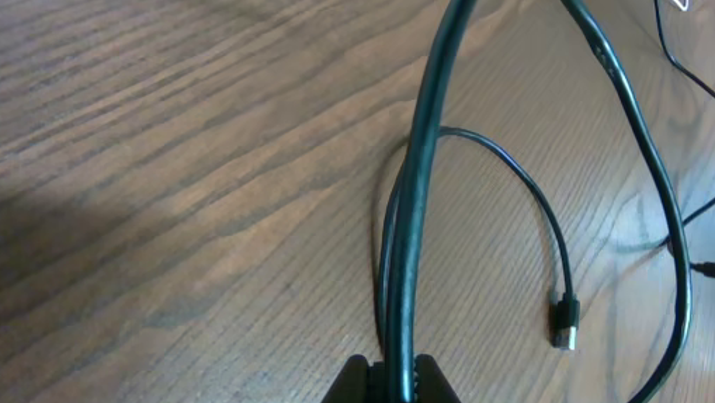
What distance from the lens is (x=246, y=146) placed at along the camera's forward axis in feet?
0.72

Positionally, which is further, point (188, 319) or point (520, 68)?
point (520, 68)

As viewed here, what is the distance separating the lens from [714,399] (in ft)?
1.06

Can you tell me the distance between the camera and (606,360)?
282mm

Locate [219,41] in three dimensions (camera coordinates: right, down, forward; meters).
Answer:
(-0.067, -0.079, 0.233)

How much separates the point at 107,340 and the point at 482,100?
258 mm

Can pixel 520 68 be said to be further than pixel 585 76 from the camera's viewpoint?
No

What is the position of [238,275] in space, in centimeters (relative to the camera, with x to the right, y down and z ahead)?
(-5.0, 3.2, 19.7)

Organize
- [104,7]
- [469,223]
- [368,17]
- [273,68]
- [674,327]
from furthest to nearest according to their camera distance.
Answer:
[674,327], [368,17], [469,223], [273,68], [104,7]

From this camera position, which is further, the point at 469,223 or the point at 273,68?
the point at 469,223

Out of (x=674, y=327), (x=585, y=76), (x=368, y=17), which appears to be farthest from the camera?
(x=585, y=76)

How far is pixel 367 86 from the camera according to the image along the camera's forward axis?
0.879ft

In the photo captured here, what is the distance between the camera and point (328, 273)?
216mm

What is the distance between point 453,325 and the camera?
0.24m

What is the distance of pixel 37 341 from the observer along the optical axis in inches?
6.27

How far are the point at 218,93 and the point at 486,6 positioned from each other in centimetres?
23.4

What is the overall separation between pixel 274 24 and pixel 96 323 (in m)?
0.17

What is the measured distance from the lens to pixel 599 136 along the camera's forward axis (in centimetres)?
36.8

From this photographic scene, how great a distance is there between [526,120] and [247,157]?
0.21 metres

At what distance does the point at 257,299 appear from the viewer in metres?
0.20

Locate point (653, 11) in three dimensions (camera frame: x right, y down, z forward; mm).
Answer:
(350, -224, 517)

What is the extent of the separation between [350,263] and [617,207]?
245mm

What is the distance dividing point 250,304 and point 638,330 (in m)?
0.28
